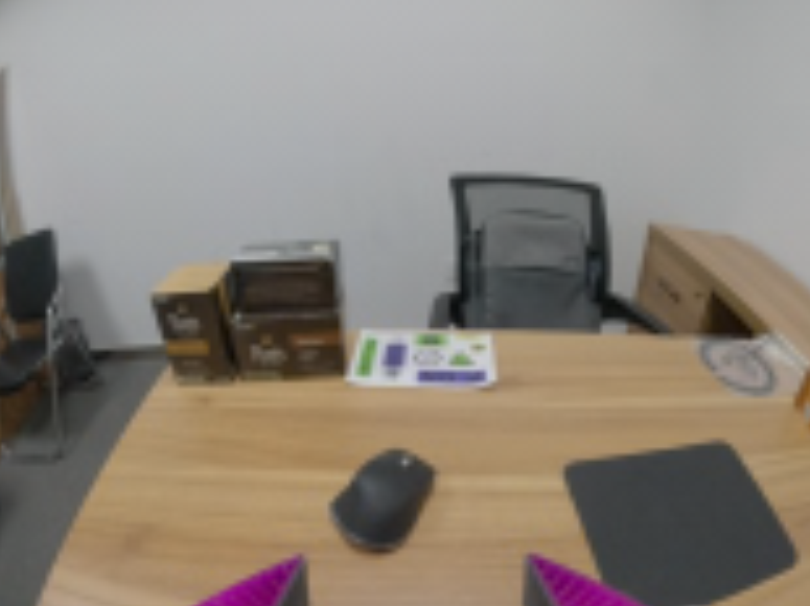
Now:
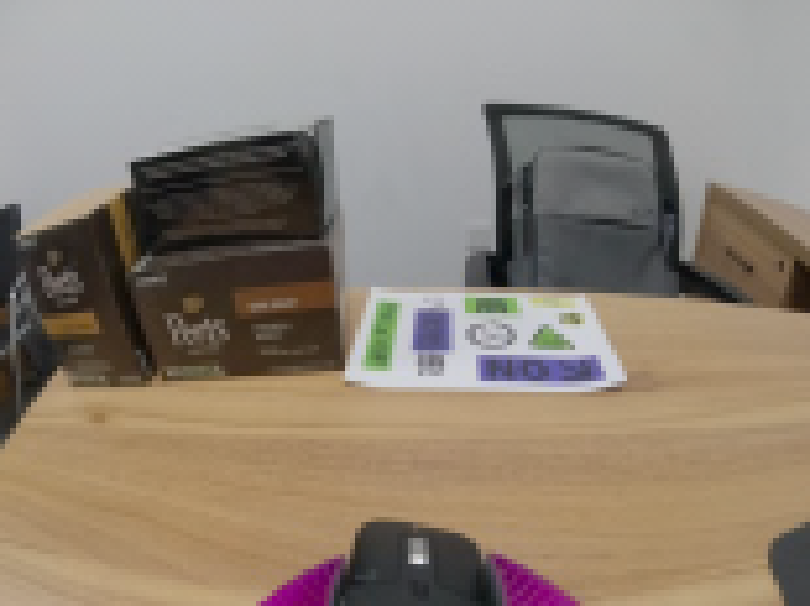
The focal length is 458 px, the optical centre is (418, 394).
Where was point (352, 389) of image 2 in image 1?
[349, 386]
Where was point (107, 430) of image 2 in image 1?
[211, 407]
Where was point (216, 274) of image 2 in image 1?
[281, 325]
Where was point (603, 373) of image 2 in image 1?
[485, 378]
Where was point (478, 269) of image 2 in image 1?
[442, 306]
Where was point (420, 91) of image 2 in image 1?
[407, 148]
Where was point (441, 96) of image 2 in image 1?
[424, 152]
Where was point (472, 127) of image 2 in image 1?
[451, 179]
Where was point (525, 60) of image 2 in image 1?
[496, 118]
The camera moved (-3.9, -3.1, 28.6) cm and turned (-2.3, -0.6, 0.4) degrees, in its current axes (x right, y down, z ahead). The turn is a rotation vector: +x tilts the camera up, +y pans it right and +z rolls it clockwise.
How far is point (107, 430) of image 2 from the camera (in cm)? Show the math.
In image 1: (211, 407)
Lens distortion: too large to triangulate
Depth ≈ 27.5 cm
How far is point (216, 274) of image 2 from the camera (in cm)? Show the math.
In image 1: (281, 325)
Lens distortion: too large to triangulate
Depth ≈ 26.6 cm
